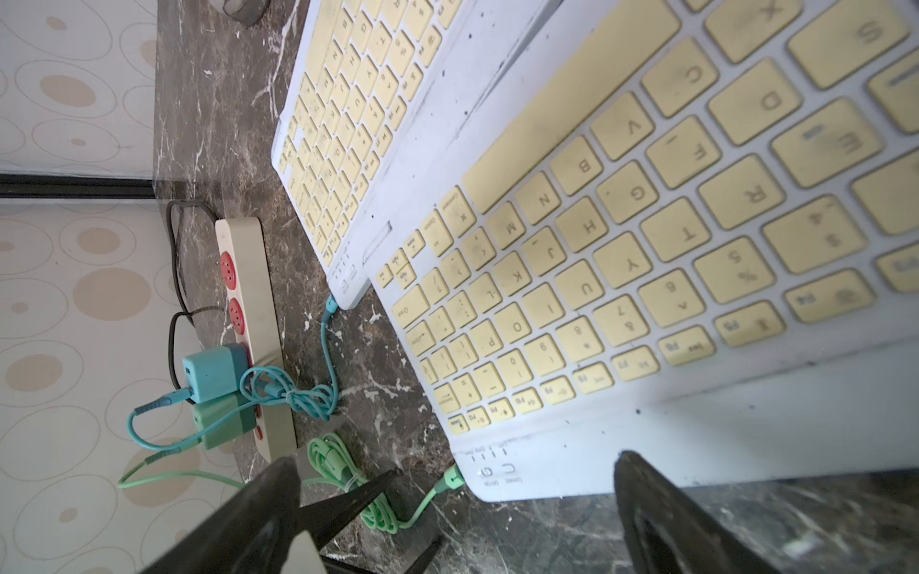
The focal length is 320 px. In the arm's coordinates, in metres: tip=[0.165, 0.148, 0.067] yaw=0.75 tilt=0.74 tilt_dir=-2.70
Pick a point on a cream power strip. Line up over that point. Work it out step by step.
Cream power strip: at (244, 264)
Spot straight below the gripper: (549, 384)
Offset right in the picture ≈ -0.312 m
Offset up in the picture ≈ 0.009 m
Picture right, in the arm's axes = (cos(yaw), sin(yaw)) = (cos(0.75), sin(0.75)) = (0.732, 0.682)
Picture up, in the arm's axes = (-sin(yaw), cos(yaw)) = (-0.682, 0.732)
Move = offset right · picture right + offset up · picture up = -0.312 · (0.732, 0.682) + 0.009 · (-0.682, 0.732) = (-0.235, -0.206) m
Target = tip + move = (0.165, 0.148) + (-0.235, -0.206) = (-0.070, -0.058) m
Distance to move = √((-0.235)² + (-0.206)²) = 0.313 m
Already lined up (within 0.02 m)? 0.313 ≥ 0.02, so no
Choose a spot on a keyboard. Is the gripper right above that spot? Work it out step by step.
Keyboard: at (643, 264)
Spot straight below the gripper: (549, 384)
Offset right in the picture ≈ 0.029 m
Offset up in the picture ≈ 0.053 m
Picture right, in the arm's axes = (cos(yaw), sin(yaw)) = (cos(0.75), sin(0.75)) = (0.732, 0.682)
Picture up, in the arm's axes = (-sin(yaw), cos(yaw)) = (-0.682, 0.732)
Move = offset right · picture right + offset up · picture up = 0.029 · (0.732, 0.682) + 0.053 · (-0.682, 0.732) = (-0.015, 0.059) m
Target = tip + move = (0.165, 0.148) + (-0.015, 0.059) = (0.150, 0.207) m
Distance to move = √((-0.015)² + 0.059²) = 0.061 m
Lined up (within 0.02 m)? 0.061 ≥ 0.02, so no
